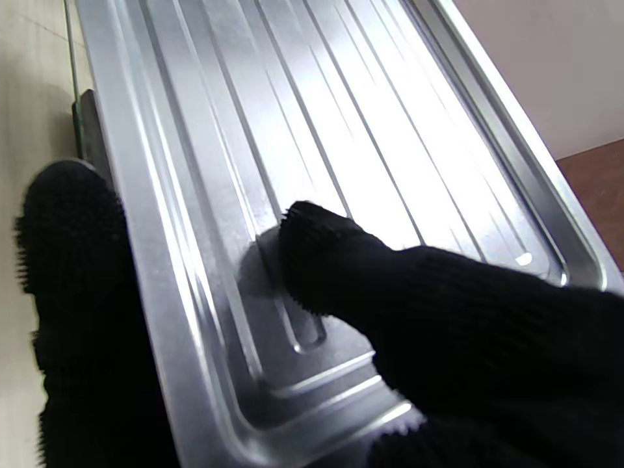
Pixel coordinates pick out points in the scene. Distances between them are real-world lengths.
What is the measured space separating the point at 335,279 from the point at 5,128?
0.169 m

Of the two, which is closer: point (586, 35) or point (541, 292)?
point (541, 292)

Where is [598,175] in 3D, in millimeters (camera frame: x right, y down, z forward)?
(348, -70, 430)

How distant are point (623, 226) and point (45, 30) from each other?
0.567 meters

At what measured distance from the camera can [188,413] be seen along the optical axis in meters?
0.078

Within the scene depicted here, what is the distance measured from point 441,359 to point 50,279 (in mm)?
79

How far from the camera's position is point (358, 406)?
10.6cm

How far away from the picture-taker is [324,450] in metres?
0.095

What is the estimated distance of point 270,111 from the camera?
0.138 meters

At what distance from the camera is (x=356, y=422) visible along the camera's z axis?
0.102 metres

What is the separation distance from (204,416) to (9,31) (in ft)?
0.682

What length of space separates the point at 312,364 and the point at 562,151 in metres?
0.497

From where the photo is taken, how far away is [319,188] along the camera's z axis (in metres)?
0.135

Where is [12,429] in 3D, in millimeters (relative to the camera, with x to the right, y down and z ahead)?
(-110, 72, 128)

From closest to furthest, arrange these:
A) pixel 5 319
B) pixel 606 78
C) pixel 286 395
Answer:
pixel 286 395 → pixel 5 319 → pixel 606 78

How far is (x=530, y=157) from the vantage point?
0.539 feet

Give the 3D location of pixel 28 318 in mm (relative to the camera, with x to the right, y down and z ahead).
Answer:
(-116, 34, 143)

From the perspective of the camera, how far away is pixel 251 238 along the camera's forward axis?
0.376ft

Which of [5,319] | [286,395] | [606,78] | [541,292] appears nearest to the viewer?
[541,292]

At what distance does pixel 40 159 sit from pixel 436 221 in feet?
0.600

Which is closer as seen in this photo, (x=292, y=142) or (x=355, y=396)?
(x=355, y=396)

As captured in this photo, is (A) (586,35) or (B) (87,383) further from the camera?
(A) (586,35)

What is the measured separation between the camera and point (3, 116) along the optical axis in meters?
0.156
